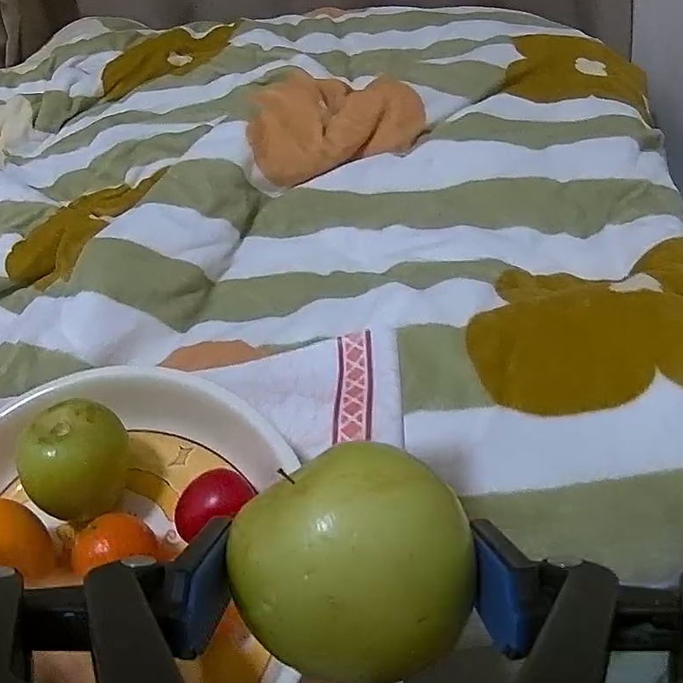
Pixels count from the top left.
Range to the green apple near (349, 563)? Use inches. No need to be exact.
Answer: 4 inches.
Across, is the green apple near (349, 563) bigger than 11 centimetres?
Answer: No.
